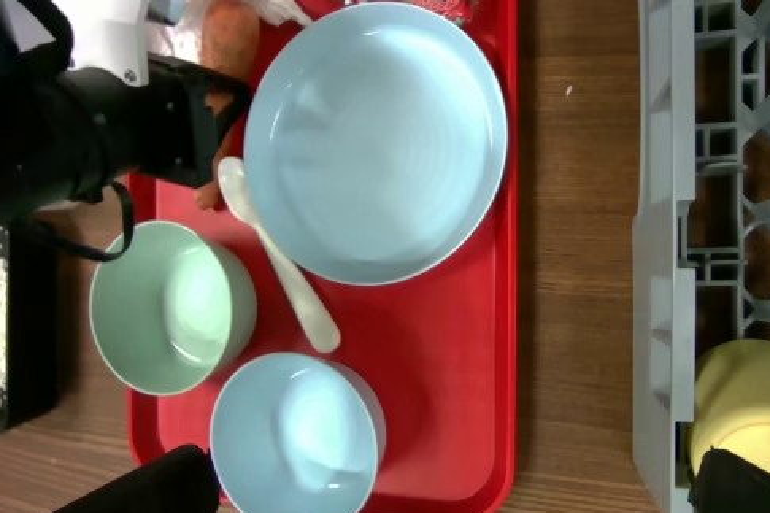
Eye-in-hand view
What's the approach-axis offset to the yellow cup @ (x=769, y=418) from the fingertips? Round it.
Looks like 0.09 meters.
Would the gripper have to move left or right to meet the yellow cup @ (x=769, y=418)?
The answer is right.
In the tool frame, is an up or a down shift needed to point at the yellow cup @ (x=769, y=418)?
Move down.
